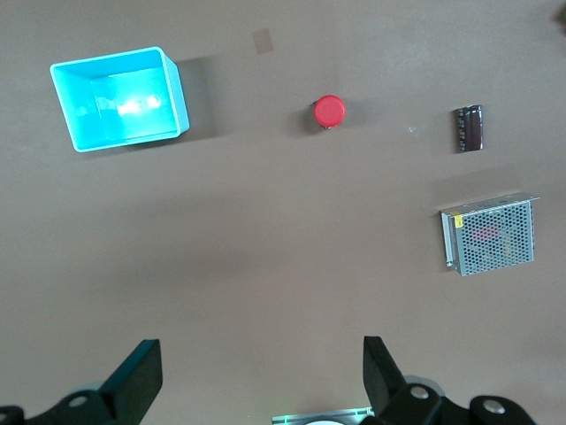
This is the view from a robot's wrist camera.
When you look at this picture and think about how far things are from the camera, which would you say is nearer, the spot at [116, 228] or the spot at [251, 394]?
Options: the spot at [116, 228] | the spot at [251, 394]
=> the spot at [116, 228]
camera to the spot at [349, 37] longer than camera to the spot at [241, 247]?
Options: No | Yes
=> No
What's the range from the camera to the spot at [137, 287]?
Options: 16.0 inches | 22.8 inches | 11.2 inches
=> 22.8 inches
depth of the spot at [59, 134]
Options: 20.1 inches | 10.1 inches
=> 20.1 inches
